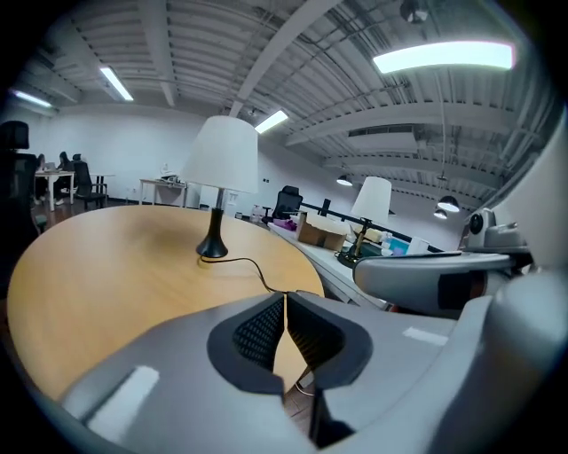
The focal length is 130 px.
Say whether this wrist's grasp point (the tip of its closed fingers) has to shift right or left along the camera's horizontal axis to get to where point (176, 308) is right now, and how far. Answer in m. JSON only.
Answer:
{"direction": "left", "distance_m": 0.188}

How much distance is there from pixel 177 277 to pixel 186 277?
0.070ft

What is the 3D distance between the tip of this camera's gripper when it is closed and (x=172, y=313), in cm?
21.0

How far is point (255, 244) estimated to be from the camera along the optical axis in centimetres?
55.1

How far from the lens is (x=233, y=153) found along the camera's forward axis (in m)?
0.27

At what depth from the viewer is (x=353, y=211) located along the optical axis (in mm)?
521

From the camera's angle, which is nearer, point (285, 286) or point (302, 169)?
point (285, 286)

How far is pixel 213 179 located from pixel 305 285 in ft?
1.14

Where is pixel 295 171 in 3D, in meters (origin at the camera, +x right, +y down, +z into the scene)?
(0.457, -1.983, 4.609)

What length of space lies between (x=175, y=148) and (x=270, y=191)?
3.06 meters

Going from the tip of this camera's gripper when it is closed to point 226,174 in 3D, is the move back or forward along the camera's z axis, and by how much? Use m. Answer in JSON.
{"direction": "forward", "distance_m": 0.150}

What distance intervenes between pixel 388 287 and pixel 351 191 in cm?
650.8

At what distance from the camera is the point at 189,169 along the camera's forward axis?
0.799 feet

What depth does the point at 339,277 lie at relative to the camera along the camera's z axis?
45.0 centimetres

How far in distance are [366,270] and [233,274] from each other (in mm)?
307

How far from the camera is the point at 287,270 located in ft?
1.35

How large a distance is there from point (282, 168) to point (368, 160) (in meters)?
2.78

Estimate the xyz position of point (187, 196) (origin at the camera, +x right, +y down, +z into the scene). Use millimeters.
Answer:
(-2636, -833, 3201)

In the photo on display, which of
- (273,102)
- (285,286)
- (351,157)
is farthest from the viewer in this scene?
(351,157)

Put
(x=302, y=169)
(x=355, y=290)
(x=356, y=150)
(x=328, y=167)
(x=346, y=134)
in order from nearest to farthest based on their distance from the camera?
(x=355, y=290)
(x=346, y=134)
(x=356, y=150)
(x=302, y=169)
(x=328, y=167)

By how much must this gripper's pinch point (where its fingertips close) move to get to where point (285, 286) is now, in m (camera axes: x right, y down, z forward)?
(-0.003, 0.101, 0.215)

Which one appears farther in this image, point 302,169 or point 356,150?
point 302,169

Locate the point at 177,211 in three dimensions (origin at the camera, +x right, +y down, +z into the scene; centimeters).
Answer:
(-61.9, -8.9, 66.9)

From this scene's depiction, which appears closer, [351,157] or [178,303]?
[178,303]

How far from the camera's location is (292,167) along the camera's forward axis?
4.48 meters

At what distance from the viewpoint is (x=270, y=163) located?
13.313 ft

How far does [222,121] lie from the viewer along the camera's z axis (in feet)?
0.79
